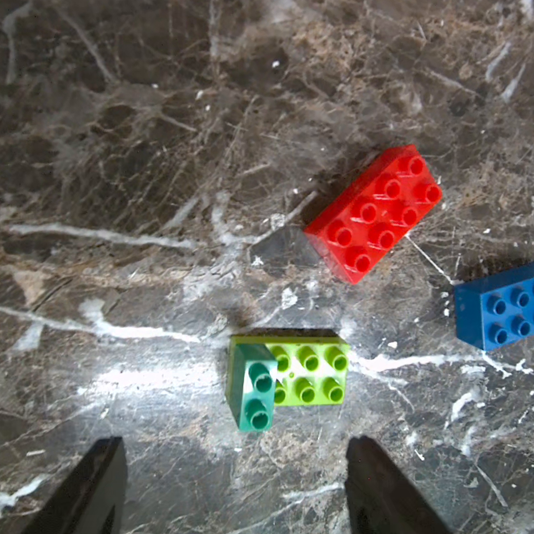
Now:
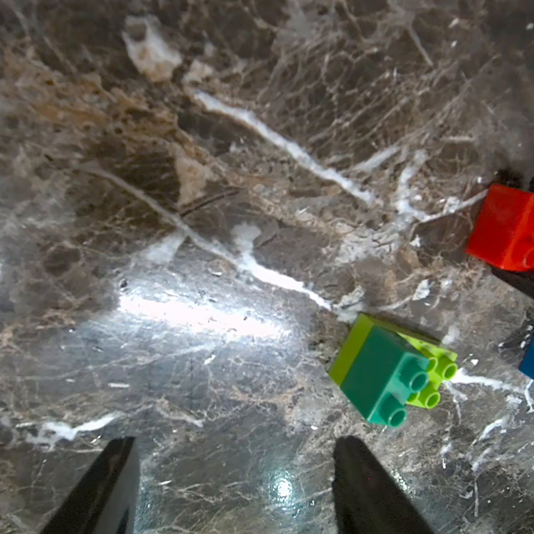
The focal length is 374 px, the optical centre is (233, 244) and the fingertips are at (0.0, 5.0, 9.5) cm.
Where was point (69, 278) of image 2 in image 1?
out of view
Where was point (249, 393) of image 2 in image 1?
[155, 433]
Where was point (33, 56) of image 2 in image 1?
out of view
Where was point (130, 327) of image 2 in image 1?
[27, 405]
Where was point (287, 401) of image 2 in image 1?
[196, 431]
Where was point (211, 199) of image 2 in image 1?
[52, 292]
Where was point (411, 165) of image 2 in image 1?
[217, 205]
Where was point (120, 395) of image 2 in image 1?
[39, 460]
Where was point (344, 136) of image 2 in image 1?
[143, 208]
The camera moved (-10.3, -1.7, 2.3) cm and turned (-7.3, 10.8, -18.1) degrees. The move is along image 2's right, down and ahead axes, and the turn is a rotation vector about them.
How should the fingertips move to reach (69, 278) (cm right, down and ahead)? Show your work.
Match in image 1: out of view, so can't triangulate
Estimated depth ≈ 11.9 cm
Right of the camera = (x - centre x) * depth / focal length = (69 - 233) * 11.9 / 374 = -5.2 cm
Down from the camera = (y - centre y) * depth / focal length = (278 - 244) * 11.9 / 374 = 1.1 cm
From the fingertips = (right, down, depth) - fingertips = (-5.2, 1.1, 11.9) - (0.0, 5.0, 9.5) = (-5.2, -3.9, 2.4) cm
If I closed now, would that point be between the fingertips? no
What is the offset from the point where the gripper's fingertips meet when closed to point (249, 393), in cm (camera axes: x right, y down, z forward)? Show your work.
Match in image 1: (155, 433)
Lens distortion: small
Corrected for the turn = (155, 433) rotated by (7.3, -10.8, 18.1) degrees = (34, 344)
Disparity in x = 34 - 249 = -215 px
Pixels from centre = 34 - 233 = -199 px
Depth = (focal length * move right - pixels from centre * move ahead) / disparity = (374 * (-10.3) - (-199) * 2.3) / (-215) = (-3852.2 - (-457.7)) / (-215) = -3394.5 / (-215) = 15.8 cm
Right of the camera ≈ 0.7 cm
Down from the camera ≈ 5.9 cm
From the fingertips = (right, down, depth) - fingertips = (0.7, 5.9, 15.8) - (0.0, 5.0, 9.5) = (0.7, 0.9, 6.3) cm
If I closed now, would that point be between the fingertips? no
